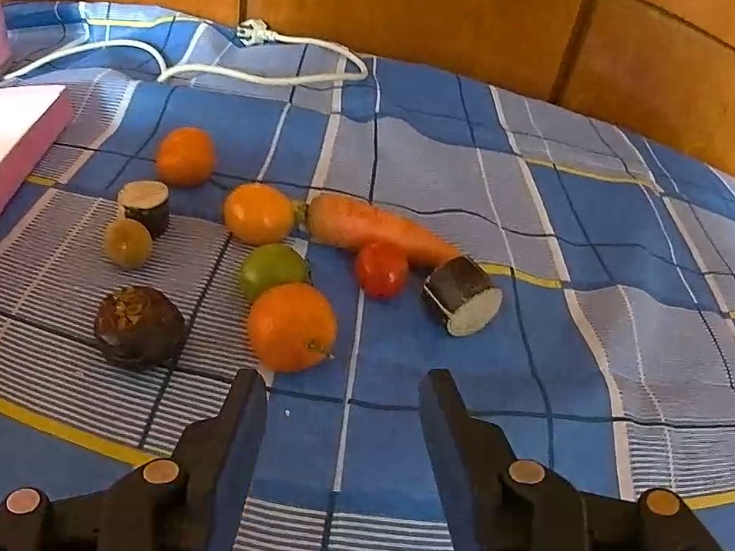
**Moving your eyes upward from the bottom of the picture, which do you hit first: the carrot @ (379, 229) or the dark brown passion fruit @ (139, 327)?**
The dark brown passion fruit

**Asked to hand over the left-hand one of the two as seen in the picture, which would you give, the small yellow-green fruit @ (128, 243) or the red tomato @ (381, 268)?**
The small yellow-green fruit

**If a banner gradually covered the image from the top down, which of the dark brown passion fruit @ (139, 327) or the carrot @ (379, 229) would be hidden first?**
The carrot

**Hooking the dark brown passion fruit @ (139, 327) and towing it rightward across the picture would take it which way, toward the centre or away from the centre?**
Toward the centre

**Suppose a hand passes sideways just in front of the lens, blocking the dark brown passion fruit @ (139, 327) later than the red tomato @ (381, 268). From which side, right or left, did it enter?**
Right

**If the image were flipped only top to bottom, which side of the small yellow-green fruit @ (128, 243) would the carrot @ (379, 229) be on, right or left?**
Right

